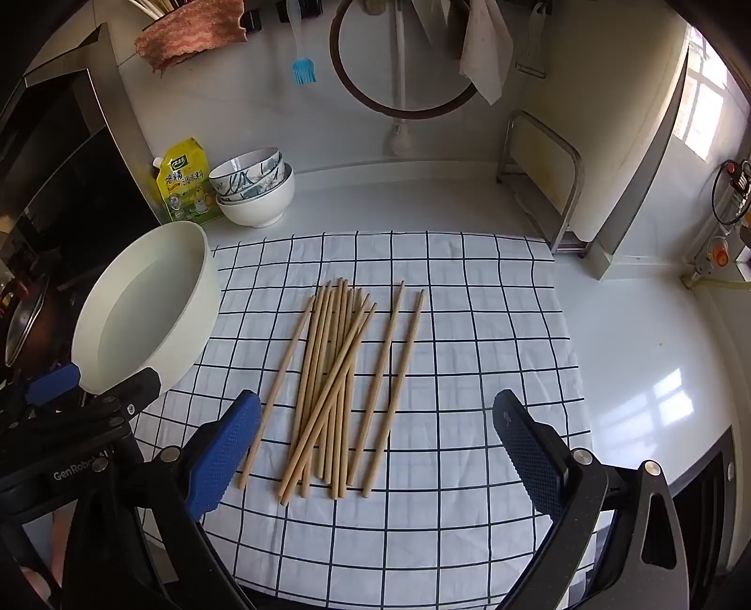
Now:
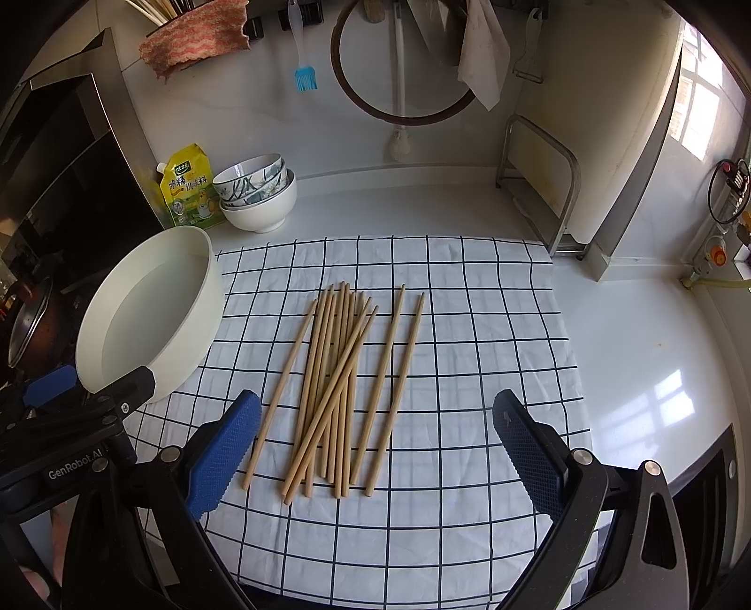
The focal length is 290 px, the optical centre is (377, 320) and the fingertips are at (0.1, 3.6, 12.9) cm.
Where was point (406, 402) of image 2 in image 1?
[405, 402]
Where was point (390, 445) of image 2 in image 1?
[388, 445]
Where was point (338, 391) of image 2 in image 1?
[336, 389]
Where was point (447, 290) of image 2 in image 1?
[447, 287]
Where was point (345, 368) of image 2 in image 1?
[343, 367]
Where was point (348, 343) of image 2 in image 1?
[345, 341]
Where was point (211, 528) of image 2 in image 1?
[208, 528]
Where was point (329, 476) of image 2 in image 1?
[326, 476]
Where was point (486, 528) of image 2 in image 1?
[485, 529]
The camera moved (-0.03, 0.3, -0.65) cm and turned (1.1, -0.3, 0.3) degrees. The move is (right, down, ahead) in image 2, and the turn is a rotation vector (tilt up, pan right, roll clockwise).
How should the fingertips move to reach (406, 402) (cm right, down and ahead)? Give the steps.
In image 1: (405, 402)
Lens distortion: small
Corrected for the turn = (405, 402) rotated by (-1.1, 0.3, -0.3) degrees = (407, 408)
Disparity in y = 408 - 402 = 6 px, too small to triangulate
Depth ≈ 28.4 cm
Right of the camera ≈ 3.0 cm
Down from the camera ≈ 8.4 cm
Offset = (right, down, depth) - fingertips = (3.0, 8.4, 28.4) - (0.1, 3.6, 12.9) = (2.9, 4.8, 15.5) cm
Would closing now pinch that exact spot? no
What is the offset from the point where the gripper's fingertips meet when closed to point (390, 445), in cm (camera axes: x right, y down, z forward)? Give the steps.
In image 1: (388, 445)
Lens distortion: small
Corrected for the turn = (388, 445) rotated by (-1.1, 0.3, -0.3) degrees = (390, 452)
Disparity in y = 452 - 445 = 7 px, too small to triangulate
Depth ≈ 26.0 cm
Right of the camera ≈ 1.2 cm
Down from the camera ≈ 12.1 cm
Offset = (right, down, depth) - fingertips = (1.2, 12.1, 26.0) - (0.1, 3.6, 12.9) = (1.1, 8.5, 13.1) cm
Would closing now pinch that exact spot? no
